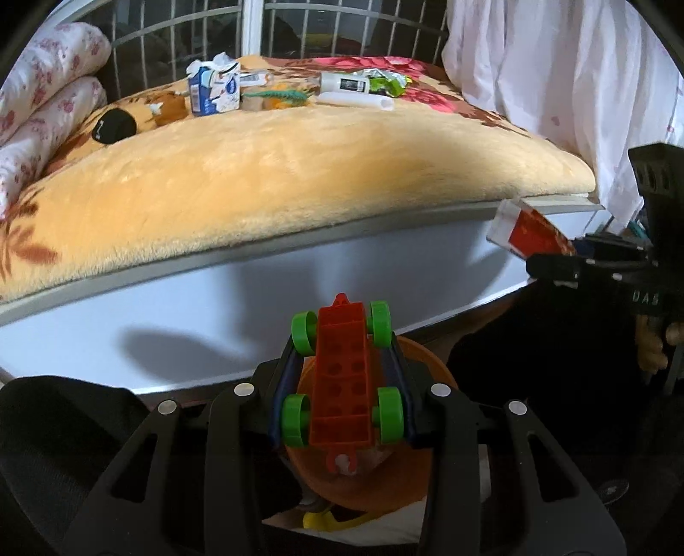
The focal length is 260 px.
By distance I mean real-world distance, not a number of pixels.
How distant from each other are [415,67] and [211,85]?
0.749 m

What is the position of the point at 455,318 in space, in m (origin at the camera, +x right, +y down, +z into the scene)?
(0.275, 0.099, 0.605)

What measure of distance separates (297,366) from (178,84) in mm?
700

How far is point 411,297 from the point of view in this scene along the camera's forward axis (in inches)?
17.25

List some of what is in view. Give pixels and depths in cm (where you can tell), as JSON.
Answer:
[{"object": "red toy car", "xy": [341, 385], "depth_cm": 8.4}, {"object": "orange bin", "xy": [428, 471]}]

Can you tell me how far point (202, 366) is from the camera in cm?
37.8

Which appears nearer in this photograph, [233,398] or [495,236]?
[233,398]

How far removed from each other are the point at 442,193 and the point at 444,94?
0.545 metres

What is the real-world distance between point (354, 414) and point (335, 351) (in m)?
0.028

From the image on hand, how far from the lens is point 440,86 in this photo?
588 millimetres

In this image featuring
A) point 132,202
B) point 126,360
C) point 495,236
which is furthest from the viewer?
point 126,360

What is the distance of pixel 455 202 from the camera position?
0.230m

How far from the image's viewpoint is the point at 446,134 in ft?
0.738

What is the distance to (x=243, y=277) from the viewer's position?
0.259 metres

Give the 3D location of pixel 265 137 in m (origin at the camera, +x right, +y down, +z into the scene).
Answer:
(-0.060, -0.107, 0.173)

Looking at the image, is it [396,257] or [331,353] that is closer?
[331,353]

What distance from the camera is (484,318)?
678 millimetres

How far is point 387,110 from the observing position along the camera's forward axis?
0.887ft
